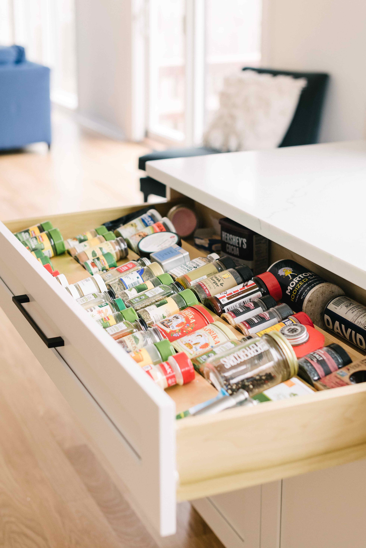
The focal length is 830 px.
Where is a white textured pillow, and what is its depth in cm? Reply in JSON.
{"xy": [253, 112], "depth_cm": 344.3}
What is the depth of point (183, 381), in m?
1.211
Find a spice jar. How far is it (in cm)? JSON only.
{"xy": [253, 365], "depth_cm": 120.2}
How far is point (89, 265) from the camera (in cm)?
162.3
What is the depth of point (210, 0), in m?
4.710
